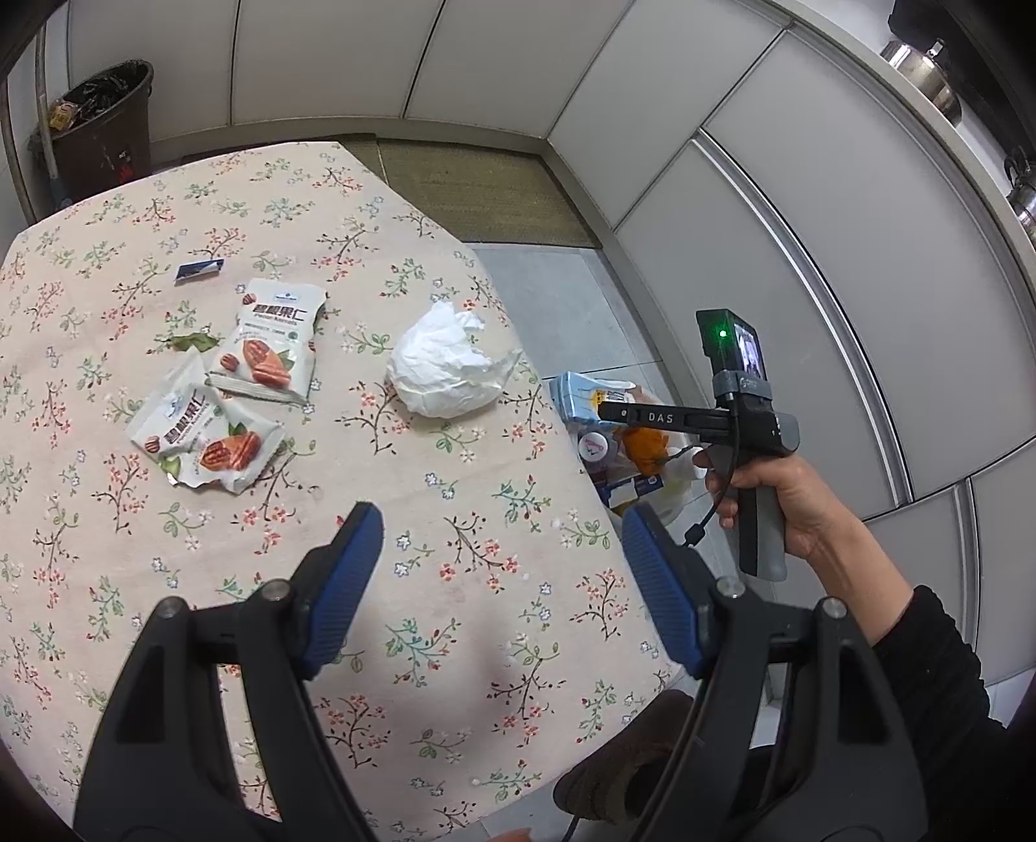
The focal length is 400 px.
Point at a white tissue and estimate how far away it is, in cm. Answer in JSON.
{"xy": [444, 378], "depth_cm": 24.3}
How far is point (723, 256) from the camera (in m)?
0.58
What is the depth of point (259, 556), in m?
0.20
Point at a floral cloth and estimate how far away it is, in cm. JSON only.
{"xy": [502, 647], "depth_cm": 22.8}
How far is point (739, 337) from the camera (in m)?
0.26
